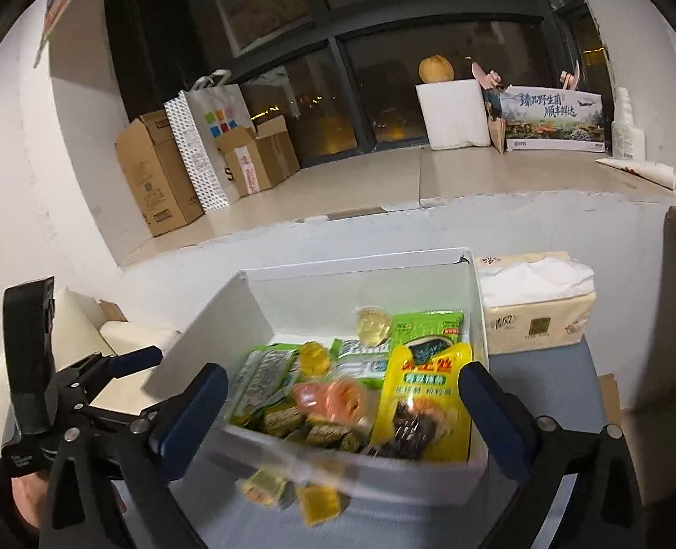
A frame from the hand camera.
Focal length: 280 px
(1) The spot at pixel (149, 261) further away than the spot at pixel (160, 229)? Answer yes or no.
Solution: no
(2) The spot at pixel (384, 68) further away than the spot at pixel (174, 255)? Answer yes or no.
Solution: yes
(3) The spot at pixel (290, 298) further away than the spot at pixel (494, 396)? Answer yes or no.
Solution: yes
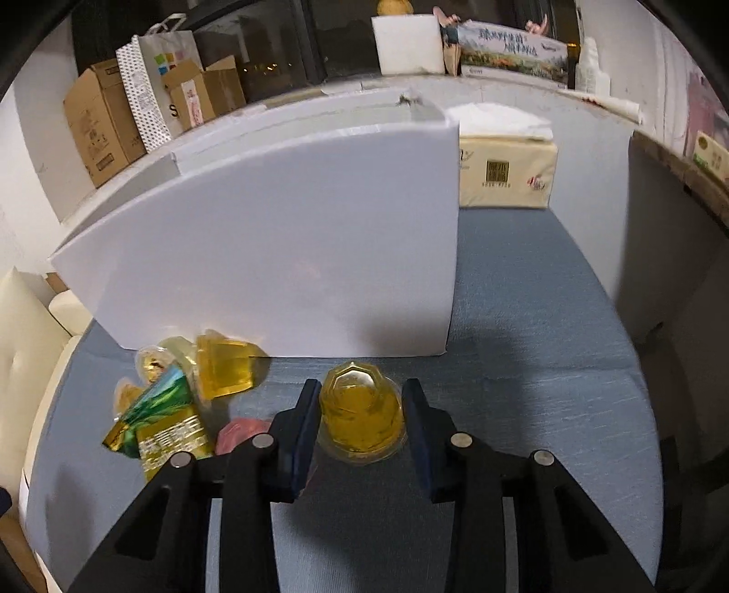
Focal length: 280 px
(4) The spot at pixel (356, 368) further away than the spot at pixel (179, 303)? Answer yes or no.
Solution: no
(5) The spot at pixel (577, 182) further away than the spot at pixel (391, 519)? Answer yes or no.
Solution: yes
(6) The spot at pixel (288, 175) further away than the spot at pixel (499, 189)? Answer yes or no.
Solution: no
